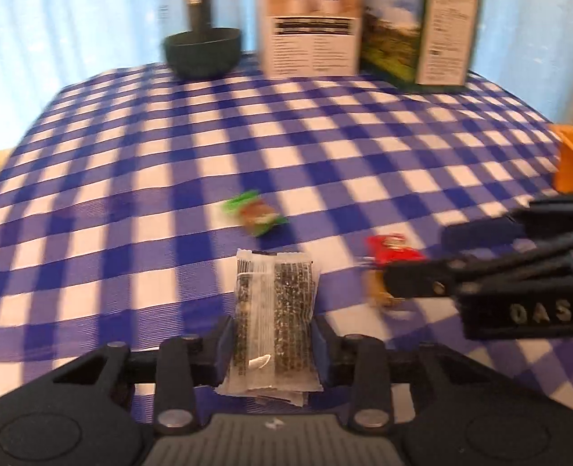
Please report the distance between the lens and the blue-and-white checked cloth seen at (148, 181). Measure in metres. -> 0.266 metres
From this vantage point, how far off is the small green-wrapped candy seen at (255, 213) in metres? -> 0.230 metres
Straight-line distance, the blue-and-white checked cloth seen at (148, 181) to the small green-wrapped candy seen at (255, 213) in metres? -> 0.106 metres
